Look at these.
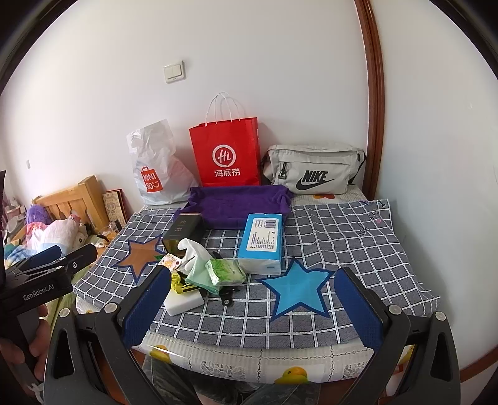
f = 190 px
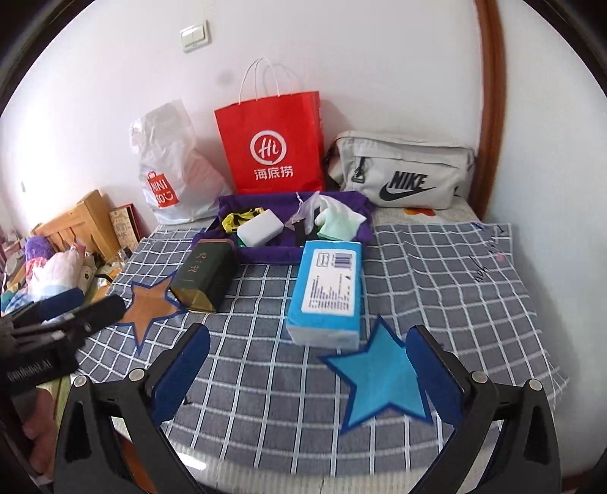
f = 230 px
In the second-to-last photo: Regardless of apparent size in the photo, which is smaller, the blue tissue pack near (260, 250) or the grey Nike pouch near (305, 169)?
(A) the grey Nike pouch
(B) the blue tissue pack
B

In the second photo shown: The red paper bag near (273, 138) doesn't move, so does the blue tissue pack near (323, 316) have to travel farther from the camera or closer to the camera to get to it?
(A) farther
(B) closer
A

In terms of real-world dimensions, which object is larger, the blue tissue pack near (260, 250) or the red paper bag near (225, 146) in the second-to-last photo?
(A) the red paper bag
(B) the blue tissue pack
A

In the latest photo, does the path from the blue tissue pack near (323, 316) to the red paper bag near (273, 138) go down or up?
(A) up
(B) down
A

